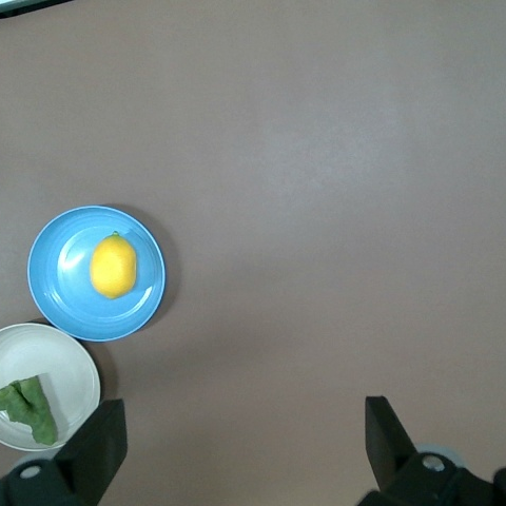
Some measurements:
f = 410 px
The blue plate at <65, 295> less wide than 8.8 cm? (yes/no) no
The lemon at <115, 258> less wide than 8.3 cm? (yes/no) yes
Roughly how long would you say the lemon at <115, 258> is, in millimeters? 91 mm
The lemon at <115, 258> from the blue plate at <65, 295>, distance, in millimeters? 125 mm
